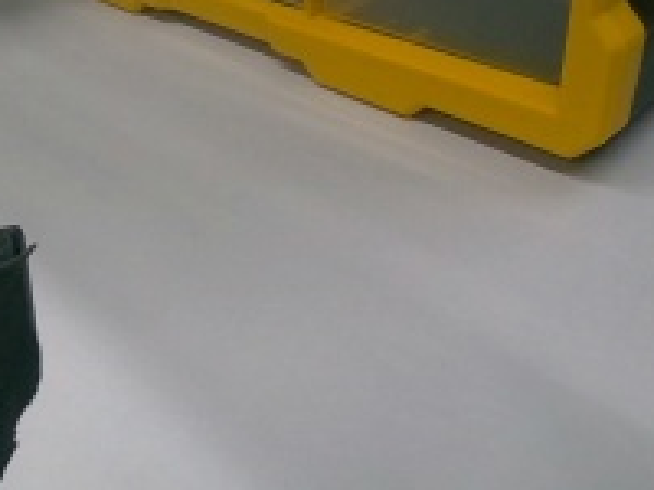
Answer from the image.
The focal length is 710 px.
Check: the point at 446,331 nearer than 30 cm to camera?
yes

The point at 60,106 closer than 67 cm to the lens?
yes

Can you estimate how far the point at 60,106 is from the point at 116,89? Answer in a sentence.
Going straight from the point at 116,89 to the point at 60,106 covers 2.6 cm.

which is nearer, the point at 439,409 or the point at 322,57
Answer in a sentence.
When the point at 439,409 and the point at 322,57 are compared by distance to the camera, the closer is the point at 439,409.

Check: the point at 138,207 nearer than 10 cm to camera?
no

Is the point at 116,89 nearer than 15 cm to the camera or not?
no

